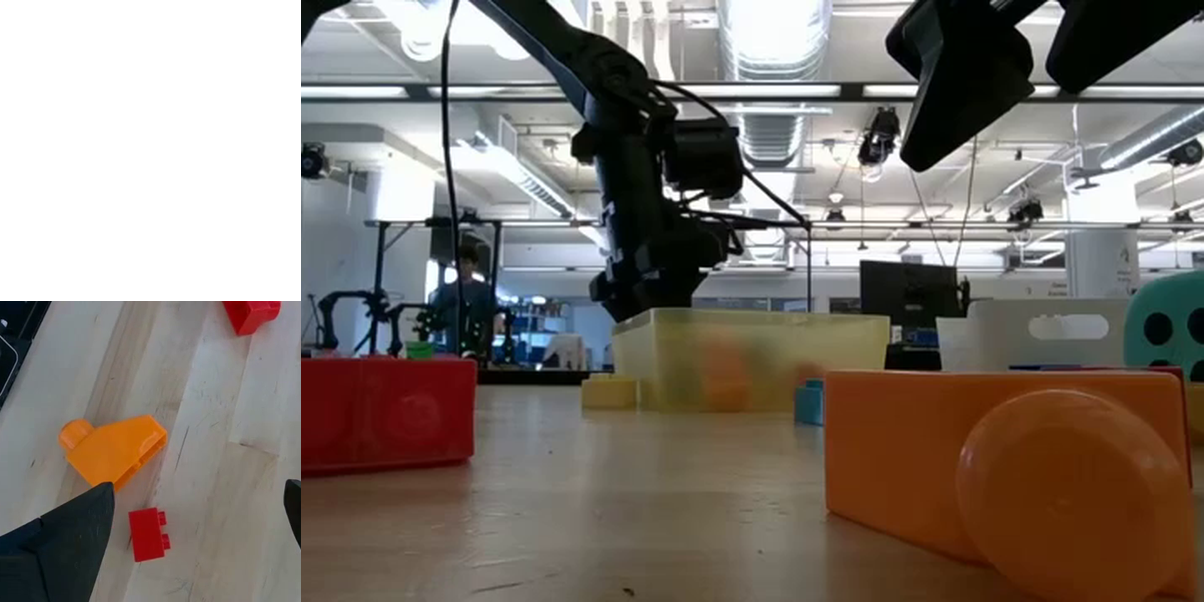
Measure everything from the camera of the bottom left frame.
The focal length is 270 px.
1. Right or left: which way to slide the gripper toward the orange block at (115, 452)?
Left.
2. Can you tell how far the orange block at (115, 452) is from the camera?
7.4 in.
